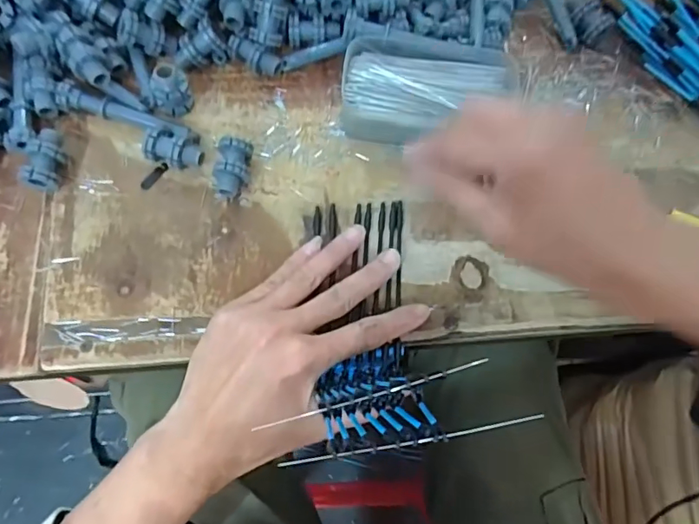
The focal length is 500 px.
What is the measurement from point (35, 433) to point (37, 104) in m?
0.95

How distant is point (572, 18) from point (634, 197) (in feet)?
0.49

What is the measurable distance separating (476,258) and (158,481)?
23.6cm

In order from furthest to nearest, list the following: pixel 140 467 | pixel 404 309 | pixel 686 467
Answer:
1. pixel 686 467
2. pixel 404 309
3. pixel 140 467

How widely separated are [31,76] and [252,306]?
228 millimetres

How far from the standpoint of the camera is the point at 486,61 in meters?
0.36

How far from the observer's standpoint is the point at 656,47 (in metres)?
0.39

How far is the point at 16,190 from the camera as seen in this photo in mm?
335

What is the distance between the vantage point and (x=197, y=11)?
354mm

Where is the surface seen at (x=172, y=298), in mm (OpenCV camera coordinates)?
(-114, 23, 323)

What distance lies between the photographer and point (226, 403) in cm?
27.7

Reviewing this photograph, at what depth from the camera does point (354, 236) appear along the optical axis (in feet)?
1.08

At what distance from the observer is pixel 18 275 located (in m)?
0.32

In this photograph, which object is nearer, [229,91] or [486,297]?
[486,297]

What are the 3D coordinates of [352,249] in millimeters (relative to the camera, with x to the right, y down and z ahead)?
(2, -8, 331)

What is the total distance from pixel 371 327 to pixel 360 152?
13.2 centimetres

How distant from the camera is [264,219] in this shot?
0.34 m

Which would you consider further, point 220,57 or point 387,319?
point 220,57

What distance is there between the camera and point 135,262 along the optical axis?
1.075ft

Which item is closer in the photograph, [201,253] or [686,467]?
[201,253]

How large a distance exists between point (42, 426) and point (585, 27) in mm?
1174

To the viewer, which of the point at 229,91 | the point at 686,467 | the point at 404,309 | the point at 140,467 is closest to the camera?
the point at 140,467

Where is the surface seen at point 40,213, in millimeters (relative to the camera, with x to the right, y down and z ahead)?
(-205, -32, 333)
